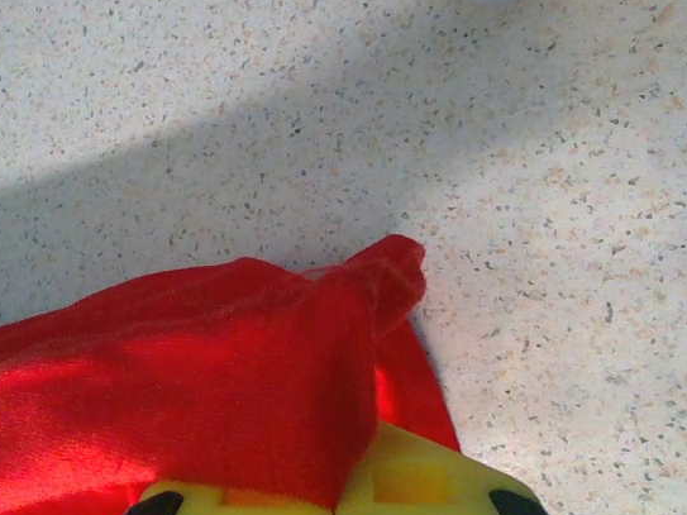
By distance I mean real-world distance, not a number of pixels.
Now find how far the spot at pixel 55,94 is from the spot at pixel 220,254. 5.8 inches
What distance separates the spot at pixel 220,254 from the camera? 9.6 inches
Report the depth value at the spot at pixel 55,94. 11.0 inches
What is the distance between the camera and the spot at pixel 680,296? 7.2 inches
Determine the distance from the spot at pixel 327,87 to the spot at pixel 232,291. 4.0 inches
How far do you reckon the spot at pixel 160,500 is from the spot at pixel 680,296? 7.5 inches
camera to the spot at pixel 561,14 distance pls 7.7 inches
